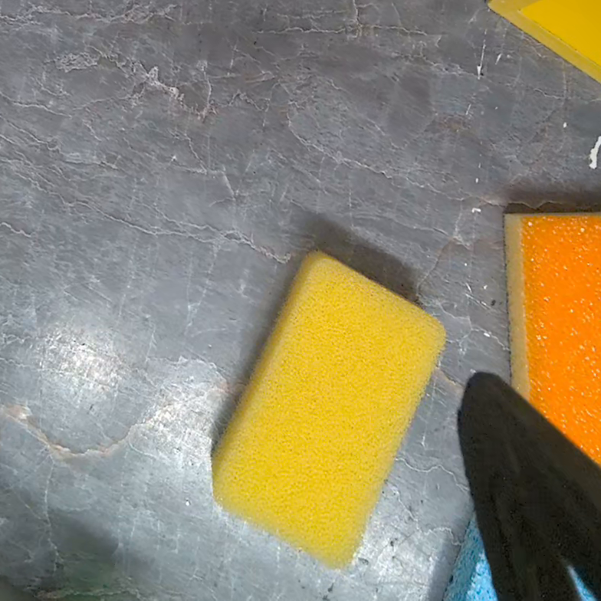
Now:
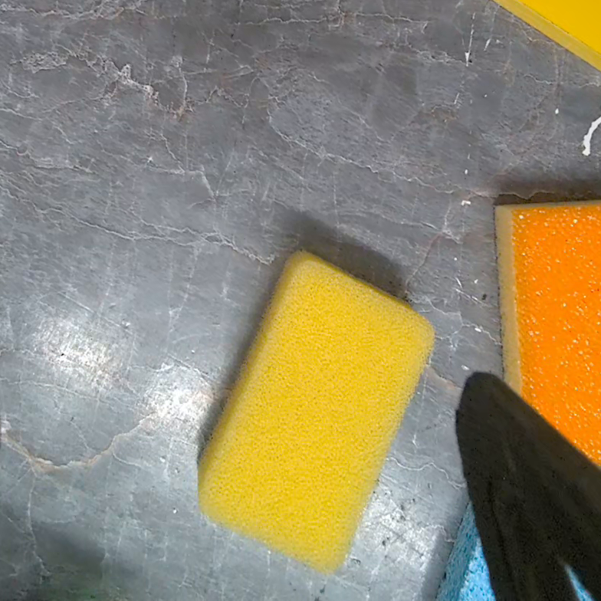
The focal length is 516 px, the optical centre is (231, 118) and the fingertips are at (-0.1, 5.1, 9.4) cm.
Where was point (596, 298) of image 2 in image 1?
out of view
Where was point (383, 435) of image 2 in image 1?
[394, 432]
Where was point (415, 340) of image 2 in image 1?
[427, 340]
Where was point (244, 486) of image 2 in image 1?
[258, 477]
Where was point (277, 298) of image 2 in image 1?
[294, 295]
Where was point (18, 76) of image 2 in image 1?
[51, 74]
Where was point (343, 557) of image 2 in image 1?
[351, 554]
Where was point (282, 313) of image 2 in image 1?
[298, 309]
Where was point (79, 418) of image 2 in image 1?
[97, 407]
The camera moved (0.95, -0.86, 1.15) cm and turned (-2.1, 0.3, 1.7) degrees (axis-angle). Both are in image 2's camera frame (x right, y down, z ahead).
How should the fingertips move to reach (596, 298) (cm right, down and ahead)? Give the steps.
In image 1: out of view, so can't triangulate
Estimated depth: about 24.1 cm
Right of the camera: about 17.1 cm
Down from the camera: about 7.9 cm
Offset = (right, down, depth) - fingertips = (17.1, 7.9, 24.1) - (-0.1, 5.1, 9.4) = (17.2, 2.8, 14.7) cm
Between the fingers? no
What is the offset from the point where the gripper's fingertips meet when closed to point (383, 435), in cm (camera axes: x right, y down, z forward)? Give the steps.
In image 1: (394, 432)
Lens distortion: small
Without the rotation = (394, 432) rotated by (2.1, -0.3, -1.7) degrees = (396, 401)
Shift in y = 401 - 435 = -34 px
Pixels from centre = 401 - 118 = 283 px
Depth = (focal length * move down - pixels from centre * move ahead) / shift = (516 * (-0.86) - 283 * 1.15) / (-34) = (-443.76 - 325.45) / (-34) = -769.21 / (-34) = 22.6 cm
Right of the camera: about 6.7 cm
Down from the camera: about 13.0 cm
Offset = (right, down, depth) - fingertips = (6.7, 13.0, 22.6) - (-0.1, 5.1, 9.4) = (6.8, 7.9, 13.2) cm
Between the fingers? no
